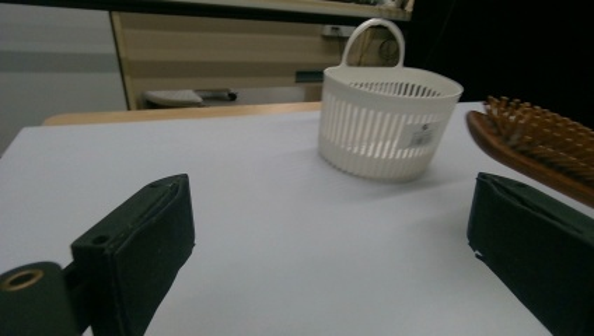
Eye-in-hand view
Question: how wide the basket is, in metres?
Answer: 0.142 meters

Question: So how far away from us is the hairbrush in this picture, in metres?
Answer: 0.221 meters

